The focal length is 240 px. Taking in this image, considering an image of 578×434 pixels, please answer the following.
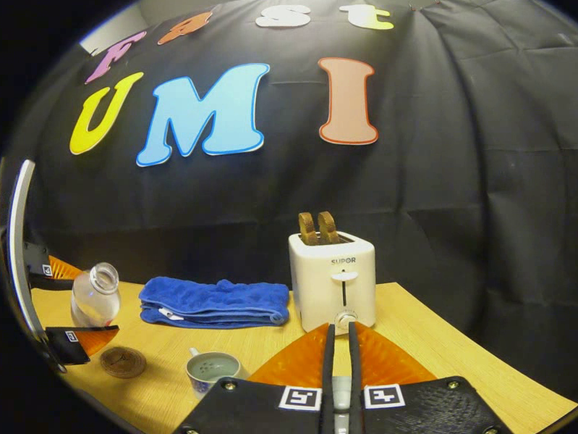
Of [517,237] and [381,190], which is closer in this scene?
[517,237]

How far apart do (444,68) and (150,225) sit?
3.280 feet

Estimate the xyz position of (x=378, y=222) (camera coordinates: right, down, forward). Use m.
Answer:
(0.223, 0.014, 0.545)

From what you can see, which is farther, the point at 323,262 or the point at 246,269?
the point at 246,269

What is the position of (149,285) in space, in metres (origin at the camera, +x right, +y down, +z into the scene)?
(-0.337, 0.169, 0.448)

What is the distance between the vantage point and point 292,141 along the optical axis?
53.1cm

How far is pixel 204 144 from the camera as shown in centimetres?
51.8

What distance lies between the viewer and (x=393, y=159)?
54.4 cm

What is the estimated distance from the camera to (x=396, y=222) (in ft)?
1.78

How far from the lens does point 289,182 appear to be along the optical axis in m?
0.54

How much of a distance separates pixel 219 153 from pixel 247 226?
0.678 feet

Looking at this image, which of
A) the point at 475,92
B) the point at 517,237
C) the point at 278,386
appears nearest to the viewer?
the point at 278,386

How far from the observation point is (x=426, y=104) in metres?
0.51

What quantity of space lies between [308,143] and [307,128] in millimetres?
47

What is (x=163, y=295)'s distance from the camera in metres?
0.43

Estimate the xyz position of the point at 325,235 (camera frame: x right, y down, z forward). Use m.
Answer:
(0.064, 0.037, 0.398)

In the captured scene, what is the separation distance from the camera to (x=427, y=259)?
49.2 centimetres

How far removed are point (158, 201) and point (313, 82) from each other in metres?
0.53

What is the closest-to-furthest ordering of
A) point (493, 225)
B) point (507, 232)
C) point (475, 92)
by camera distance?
1. point (507, 232)
2. point (493, 225)
3. point (475, 92)

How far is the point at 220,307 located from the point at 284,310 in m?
0.12

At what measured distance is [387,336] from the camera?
0.929ft

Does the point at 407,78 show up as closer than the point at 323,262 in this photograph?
No

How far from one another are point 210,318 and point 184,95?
24.55 inches
